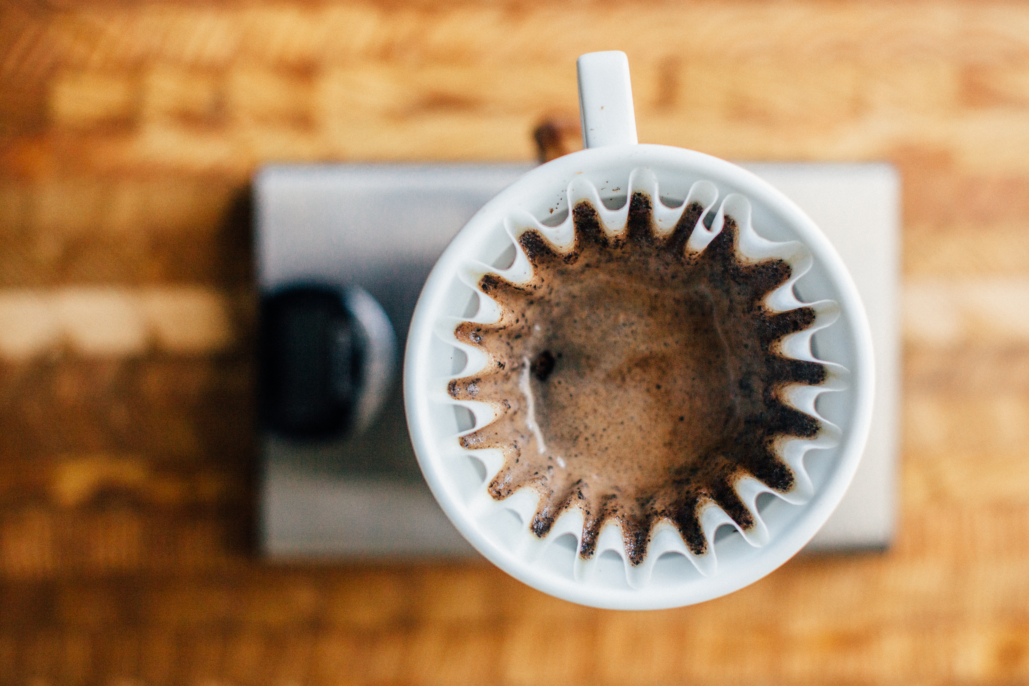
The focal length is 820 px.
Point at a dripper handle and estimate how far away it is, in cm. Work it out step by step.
Pixel: (606, 100)
Opposite edges: (601, 53), (610, 144)
Span in the image = √((610 − 601)² + (144 − 53)²) = 91 px
Real span ≈ 2.2 cm
Depth = focal length × real span / span in the image = 820 × 2.2 / 91 = 19.8 cm
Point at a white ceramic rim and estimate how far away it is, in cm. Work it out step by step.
Pixel: (473, 247)
Opposite edges: (420, 300), (860, 448)
Span in the image = √((860 − 420)² + (448 − 300)²) = 464 px
Real span ≈ 11.1 cm
Depth = focal length × real span / span in the image = 820 × 11.1 / 464 = 19.6 cm
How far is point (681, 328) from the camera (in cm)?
27.1
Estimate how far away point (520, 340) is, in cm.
26.3
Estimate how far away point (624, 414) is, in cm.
27.3
